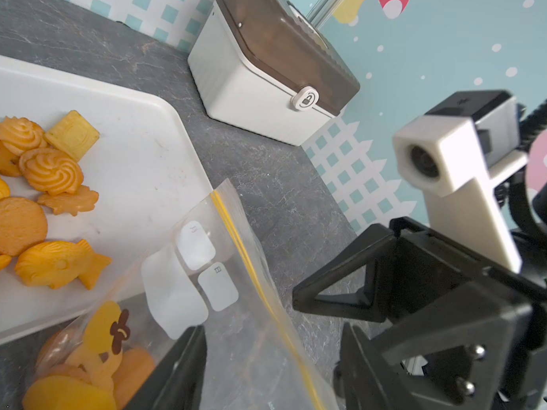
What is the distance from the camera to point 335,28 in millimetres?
724

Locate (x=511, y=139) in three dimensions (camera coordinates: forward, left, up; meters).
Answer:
(0.119, -0.107, 0.028)

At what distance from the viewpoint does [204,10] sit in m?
0.576

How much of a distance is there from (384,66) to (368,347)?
2.394 feet

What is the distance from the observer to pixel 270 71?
45.2 cm

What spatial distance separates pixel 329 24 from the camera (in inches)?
28.90

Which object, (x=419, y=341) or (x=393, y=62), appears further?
(x=393, y=62)

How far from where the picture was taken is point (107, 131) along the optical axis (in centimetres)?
32.3

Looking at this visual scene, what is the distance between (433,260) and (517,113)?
0.262 ft

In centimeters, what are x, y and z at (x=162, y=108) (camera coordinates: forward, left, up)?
(41.2, 17.6, 14.5)

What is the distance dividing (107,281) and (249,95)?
0.365m

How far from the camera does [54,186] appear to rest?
226mm

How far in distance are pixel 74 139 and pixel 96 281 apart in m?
0.143

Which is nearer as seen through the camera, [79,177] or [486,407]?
[486,407]

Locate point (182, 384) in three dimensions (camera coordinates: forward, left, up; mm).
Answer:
(78, 26, -48)

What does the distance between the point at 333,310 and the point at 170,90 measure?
0.445m

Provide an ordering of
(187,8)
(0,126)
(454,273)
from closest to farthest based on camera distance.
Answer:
(454,273)
(0,126)
(187,8)

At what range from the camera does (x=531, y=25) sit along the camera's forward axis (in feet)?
1.645

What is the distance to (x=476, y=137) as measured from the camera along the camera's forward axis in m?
0.118

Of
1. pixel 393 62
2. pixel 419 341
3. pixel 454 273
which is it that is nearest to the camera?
pixel 419 341

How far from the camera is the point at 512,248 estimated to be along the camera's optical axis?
13.5 cm

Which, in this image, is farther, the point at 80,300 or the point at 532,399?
the point at 80,300

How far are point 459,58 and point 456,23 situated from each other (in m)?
0.073
